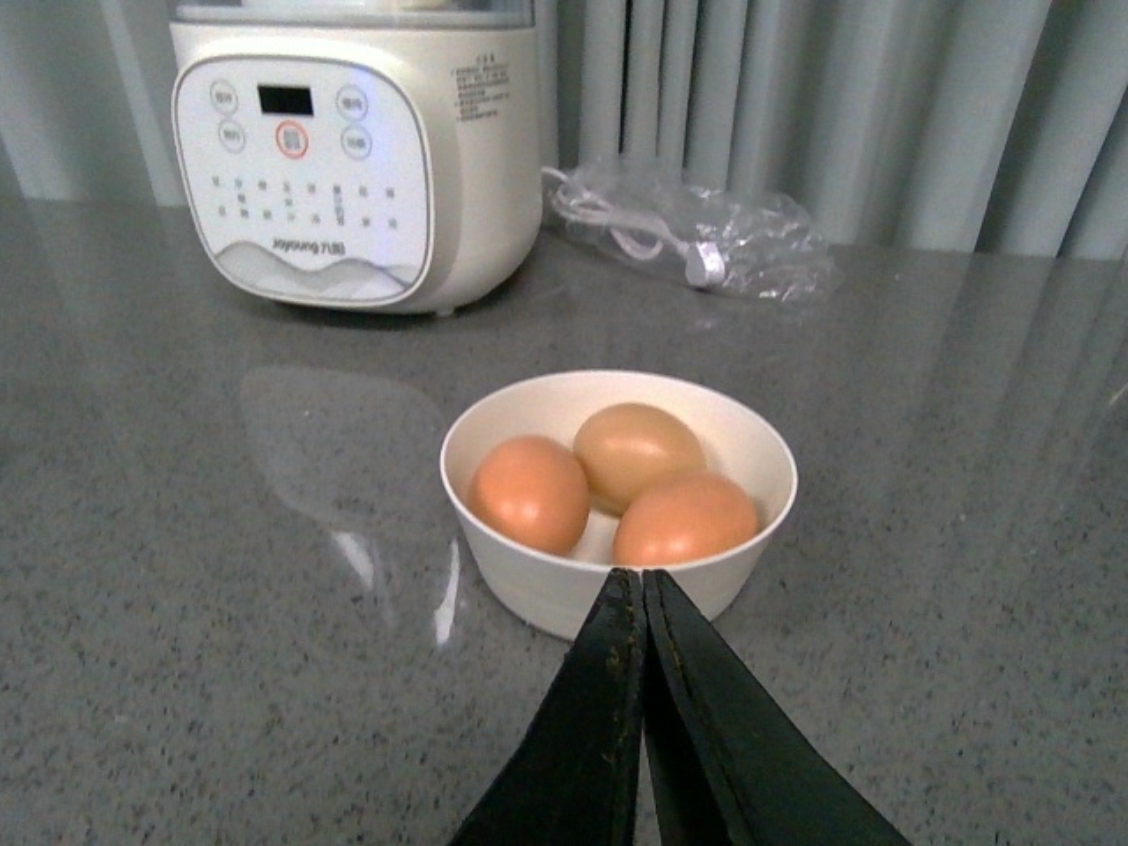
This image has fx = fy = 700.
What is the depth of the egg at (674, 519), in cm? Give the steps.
True size ≈ 4.6 cm
Opposite edges: (613, 535), (752, 501)
Size in pixels = √((752 − 613)² + (535 − 501)²) = 143 px
Distance from the camera = focal length × true size ÷ size in pixels = 700 × 4.6 ÷ 143 = 22.5 cm
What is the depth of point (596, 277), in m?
0.533
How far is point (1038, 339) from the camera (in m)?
0.454
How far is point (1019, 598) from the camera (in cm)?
24.8
